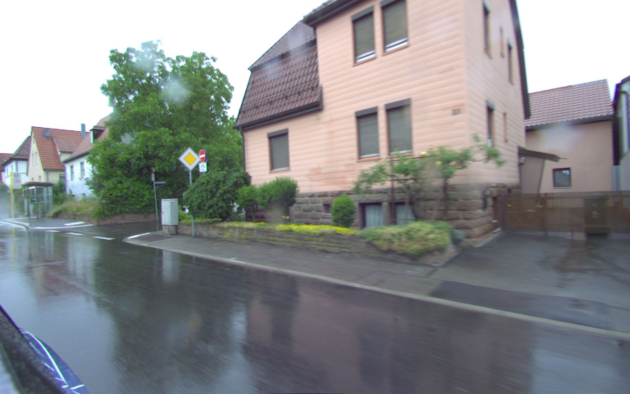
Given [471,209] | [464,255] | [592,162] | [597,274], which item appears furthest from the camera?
[592,162]

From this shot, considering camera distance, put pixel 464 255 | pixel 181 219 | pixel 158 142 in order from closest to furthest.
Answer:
pixel 464 255 < pixel 181 219 < pixel 158 142

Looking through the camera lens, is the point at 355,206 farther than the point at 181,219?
No

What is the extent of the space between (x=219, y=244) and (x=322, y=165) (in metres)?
4.10

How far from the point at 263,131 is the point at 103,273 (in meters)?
13.7

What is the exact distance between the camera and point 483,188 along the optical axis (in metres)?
8.10

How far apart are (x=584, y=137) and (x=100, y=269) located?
2597cm

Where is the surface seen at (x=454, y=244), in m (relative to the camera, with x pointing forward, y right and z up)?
(6.17, 2.73, -0.89)

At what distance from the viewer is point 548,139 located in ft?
53.1

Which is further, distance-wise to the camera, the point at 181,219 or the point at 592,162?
the point at 592,162

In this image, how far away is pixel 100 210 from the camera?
18.8 m

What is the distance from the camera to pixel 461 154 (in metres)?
6.44

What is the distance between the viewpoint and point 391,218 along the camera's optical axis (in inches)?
358

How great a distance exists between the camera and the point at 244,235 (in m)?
9.97

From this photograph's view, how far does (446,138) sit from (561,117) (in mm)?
12072

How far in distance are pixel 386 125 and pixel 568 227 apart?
5.50 metres

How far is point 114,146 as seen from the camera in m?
20.9

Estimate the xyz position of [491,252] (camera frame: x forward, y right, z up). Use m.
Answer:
(7.08, 3.91, -1.20)

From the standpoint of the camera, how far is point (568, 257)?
8707 mm

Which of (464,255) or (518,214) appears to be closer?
(464,255)

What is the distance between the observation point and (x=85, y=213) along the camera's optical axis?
20371mm

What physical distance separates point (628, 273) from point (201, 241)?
11746mm

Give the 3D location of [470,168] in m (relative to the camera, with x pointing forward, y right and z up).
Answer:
(7.66, 3.75, 0.62)
